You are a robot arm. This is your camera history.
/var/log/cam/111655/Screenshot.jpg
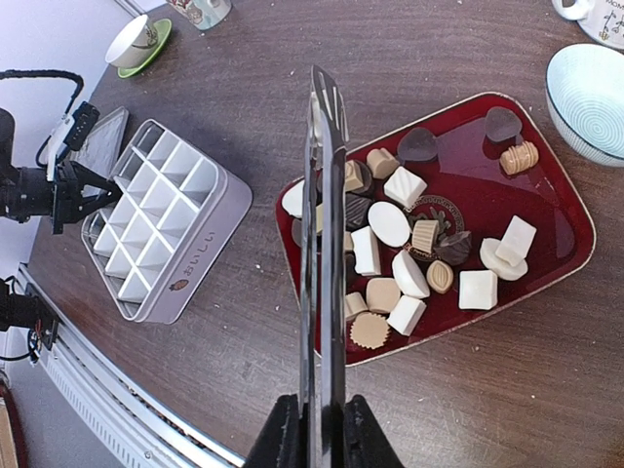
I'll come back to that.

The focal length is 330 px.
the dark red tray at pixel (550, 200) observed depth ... 22.0 centimetres
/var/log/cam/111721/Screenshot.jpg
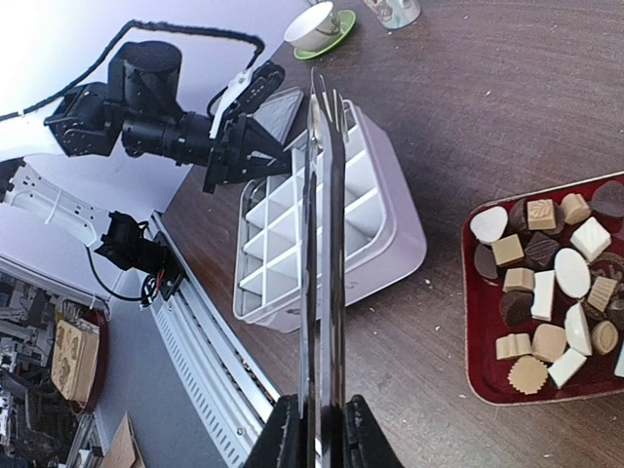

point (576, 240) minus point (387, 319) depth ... -9.6 centimetres
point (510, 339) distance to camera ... 20.4 centimetres
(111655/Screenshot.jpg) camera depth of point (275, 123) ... 35.0 centimetres
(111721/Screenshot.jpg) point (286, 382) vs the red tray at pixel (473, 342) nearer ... the red tray at pixel (473, 342)
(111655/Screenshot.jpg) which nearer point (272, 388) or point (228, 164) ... point (272, 388)
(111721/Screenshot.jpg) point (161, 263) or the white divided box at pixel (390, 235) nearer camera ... the white divided box at pixel (390, 235)
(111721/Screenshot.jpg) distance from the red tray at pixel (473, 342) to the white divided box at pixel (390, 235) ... 11.1 centimetres
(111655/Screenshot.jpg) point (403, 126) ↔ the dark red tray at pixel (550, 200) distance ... 13.9 centimetres
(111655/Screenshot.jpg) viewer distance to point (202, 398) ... 29.6 centimetres
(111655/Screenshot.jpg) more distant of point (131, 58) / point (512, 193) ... point (131, 58)
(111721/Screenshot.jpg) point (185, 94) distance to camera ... 70.3 centimetres
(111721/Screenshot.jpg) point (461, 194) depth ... 30.3 centimetres
